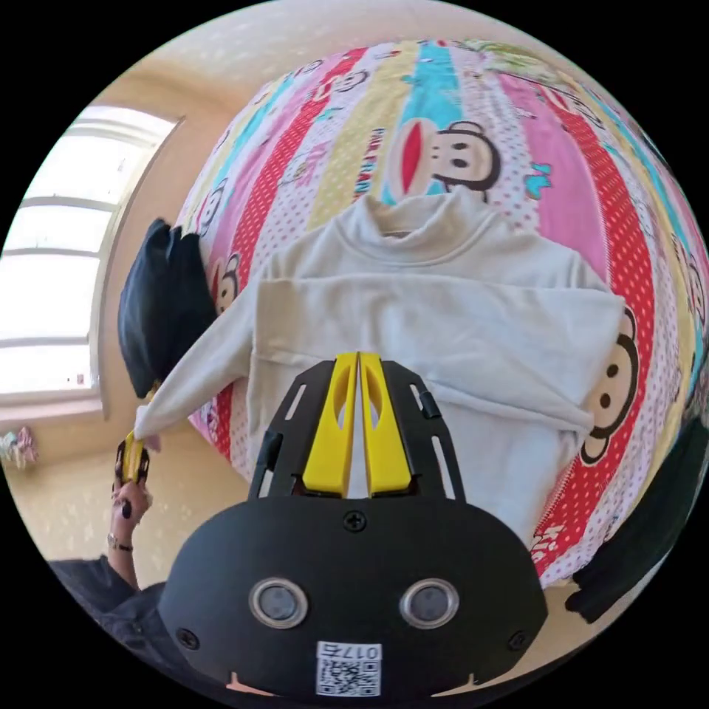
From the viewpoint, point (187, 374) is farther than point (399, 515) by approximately 249mm.
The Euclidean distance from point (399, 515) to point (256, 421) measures 310mm.
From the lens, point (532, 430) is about 163mm away.
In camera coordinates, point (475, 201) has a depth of 174mm.
